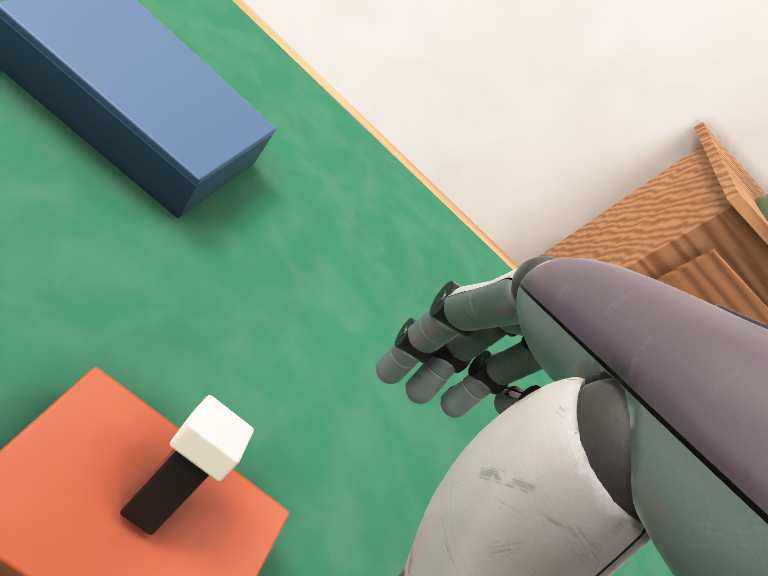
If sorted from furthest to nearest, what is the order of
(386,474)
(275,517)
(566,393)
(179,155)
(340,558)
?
(386,474)
(179,155)
(340,558)
(275,517)
(566,393)

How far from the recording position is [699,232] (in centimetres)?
138.4

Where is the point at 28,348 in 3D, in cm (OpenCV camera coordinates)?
(-21.3, 3.6, 29.5)

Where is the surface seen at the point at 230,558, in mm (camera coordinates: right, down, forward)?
(-82, 144, 262)

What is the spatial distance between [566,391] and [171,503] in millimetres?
221

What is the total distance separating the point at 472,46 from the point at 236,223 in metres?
1.659

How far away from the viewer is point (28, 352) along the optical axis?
0.294 meters

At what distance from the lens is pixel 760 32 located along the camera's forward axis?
59.82 inches

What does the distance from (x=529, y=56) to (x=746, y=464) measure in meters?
1.968

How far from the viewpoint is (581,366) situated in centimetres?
8.9

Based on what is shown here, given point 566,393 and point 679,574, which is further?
point 566,393

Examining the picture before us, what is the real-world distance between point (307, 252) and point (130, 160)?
0.554 feet

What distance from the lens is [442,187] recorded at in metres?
2.170

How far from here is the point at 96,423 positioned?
257mm

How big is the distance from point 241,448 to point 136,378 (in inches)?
5.19

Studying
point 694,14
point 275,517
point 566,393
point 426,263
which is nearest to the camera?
point 566,393

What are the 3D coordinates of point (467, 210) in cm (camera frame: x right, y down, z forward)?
(37.1, -34.4, 219.4)

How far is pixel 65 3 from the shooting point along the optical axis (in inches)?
15.11

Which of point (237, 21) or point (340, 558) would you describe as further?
point (237, 21)

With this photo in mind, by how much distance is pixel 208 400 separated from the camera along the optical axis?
244mm

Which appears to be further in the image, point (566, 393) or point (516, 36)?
point (516, 36)

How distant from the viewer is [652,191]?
1.727 metres

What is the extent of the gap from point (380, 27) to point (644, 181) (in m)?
1.162
